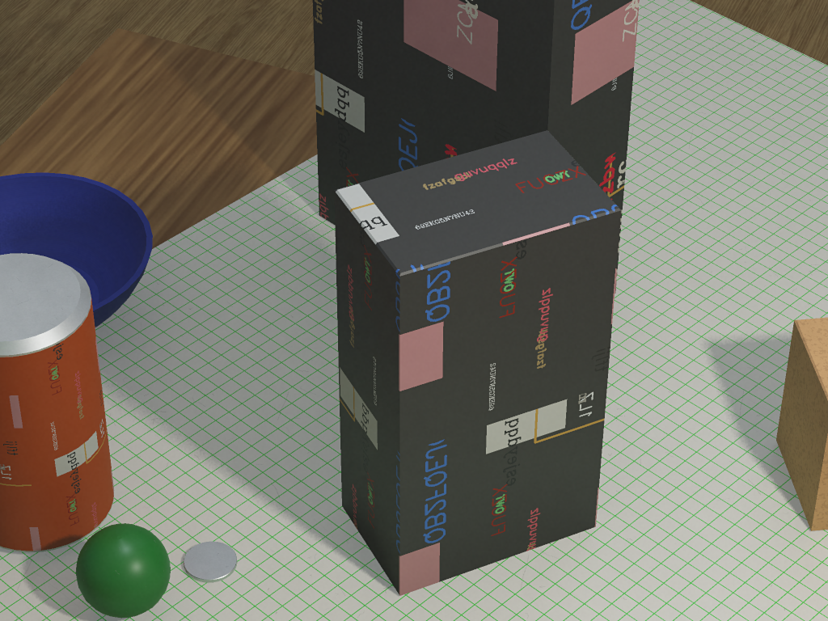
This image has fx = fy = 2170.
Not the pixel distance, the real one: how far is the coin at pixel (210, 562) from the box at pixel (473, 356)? Roughly 6.6 in in a straight line.
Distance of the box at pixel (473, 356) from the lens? The camera is 34.1 in from the box at pixel (473, 356).
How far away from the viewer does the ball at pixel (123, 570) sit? About 35.5 in.
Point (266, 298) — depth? The depth is 43.0 in.
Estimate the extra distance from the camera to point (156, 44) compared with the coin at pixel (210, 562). Estimated 12.9 in.
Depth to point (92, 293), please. The depth is 42.8 in.
